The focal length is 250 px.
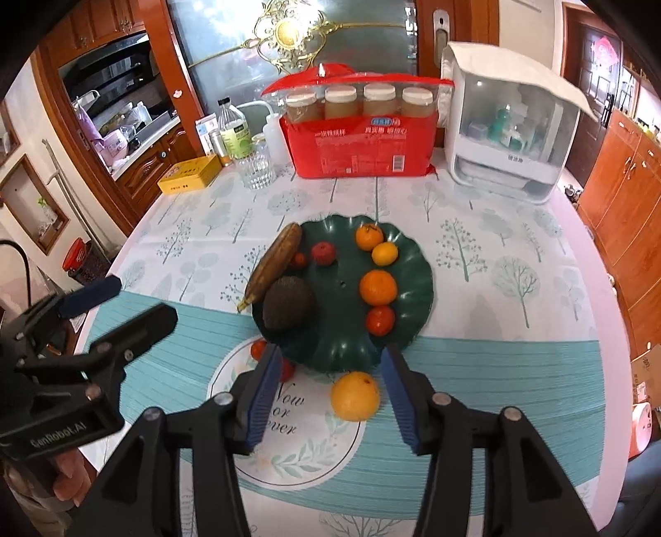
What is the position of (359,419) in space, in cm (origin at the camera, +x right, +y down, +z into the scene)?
(2.8, 13.7, 22.8)

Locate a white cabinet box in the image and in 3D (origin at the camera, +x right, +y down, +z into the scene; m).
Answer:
(508, 128), at (0.322, -0.284, 0.309)

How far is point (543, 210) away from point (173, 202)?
35.74 inches

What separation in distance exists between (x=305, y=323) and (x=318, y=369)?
2.78 inches

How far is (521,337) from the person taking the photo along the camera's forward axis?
0.884ft

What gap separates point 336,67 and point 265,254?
347 mm

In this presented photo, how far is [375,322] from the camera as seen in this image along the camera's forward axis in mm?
286

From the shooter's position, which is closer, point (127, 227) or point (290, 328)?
point (290, 328)

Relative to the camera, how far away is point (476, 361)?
0.27 metres

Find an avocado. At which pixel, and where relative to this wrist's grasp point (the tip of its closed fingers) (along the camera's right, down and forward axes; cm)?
[287,303], offset (-5.1, -1.4, 15.4)

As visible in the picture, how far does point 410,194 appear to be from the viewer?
1.457 ft

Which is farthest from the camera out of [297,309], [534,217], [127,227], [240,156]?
[127,227]

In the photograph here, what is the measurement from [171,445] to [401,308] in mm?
284

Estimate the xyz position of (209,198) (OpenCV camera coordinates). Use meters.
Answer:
(-0.294, -0.205, 0.531)

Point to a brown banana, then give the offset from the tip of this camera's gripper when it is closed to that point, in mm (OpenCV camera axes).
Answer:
(274, 264), offset (-72, -61, 182)

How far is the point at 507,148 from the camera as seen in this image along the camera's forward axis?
12.89 inches

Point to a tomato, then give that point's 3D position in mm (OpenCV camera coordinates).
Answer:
(380,320), at (56, 42, 285)

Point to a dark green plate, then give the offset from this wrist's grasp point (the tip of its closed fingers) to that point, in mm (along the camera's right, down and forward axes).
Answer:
(330, 330), offset (-2, 22, 183)

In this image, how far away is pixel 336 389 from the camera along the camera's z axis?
9.39 inches

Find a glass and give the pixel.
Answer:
(256,165)

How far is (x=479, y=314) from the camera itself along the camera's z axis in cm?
29.9

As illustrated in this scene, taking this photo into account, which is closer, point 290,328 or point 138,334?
point 138,334

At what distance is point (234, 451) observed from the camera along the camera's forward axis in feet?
0.21
